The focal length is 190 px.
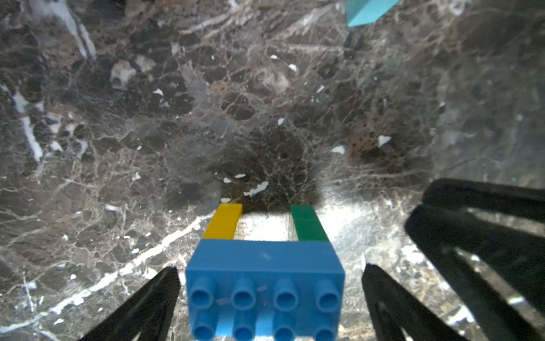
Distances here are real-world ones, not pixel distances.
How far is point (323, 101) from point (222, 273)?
10.0 centimetres

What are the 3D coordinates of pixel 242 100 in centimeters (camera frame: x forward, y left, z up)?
(11.6, 1.5, 3.7)

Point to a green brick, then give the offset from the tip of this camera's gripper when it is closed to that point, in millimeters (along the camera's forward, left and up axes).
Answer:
[309,224], offset (11, -23, 19)

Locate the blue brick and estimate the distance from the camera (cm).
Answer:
[265, 259], 7.9 cm

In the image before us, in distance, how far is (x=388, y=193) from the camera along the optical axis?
0.421 feet

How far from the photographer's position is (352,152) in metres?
0.12

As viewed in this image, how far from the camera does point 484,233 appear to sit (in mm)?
62

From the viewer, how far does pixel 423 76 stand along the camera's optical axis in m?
0.11

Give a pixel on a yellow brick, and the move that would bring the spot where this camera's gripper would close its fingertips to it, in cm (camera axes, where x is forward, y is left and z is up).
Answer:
[222, 221], offset (1.3, 2.6, 2.1)

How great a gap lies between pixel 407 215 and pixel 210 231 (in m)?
0.13

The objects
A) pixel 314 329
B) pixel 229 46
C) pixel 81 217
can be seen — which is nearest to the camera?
pixel 314 329

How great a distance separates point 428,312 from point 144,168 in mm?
154

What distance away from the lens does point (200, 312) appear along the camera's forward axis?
75 mm

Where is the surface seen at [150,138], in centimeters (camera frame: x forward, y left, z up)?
(12.1, 7.4, 1.6)

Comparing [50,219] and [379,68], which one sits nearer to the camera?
[379,68]

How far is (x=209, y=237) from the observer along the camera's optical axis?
0.09 meters

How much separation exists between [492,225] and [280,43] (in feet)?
0.38

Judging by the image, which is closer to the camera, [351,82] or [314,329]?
[314,329]

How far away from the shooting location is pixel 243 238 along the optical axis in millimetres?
136

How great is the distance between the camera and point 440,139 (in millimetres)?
120
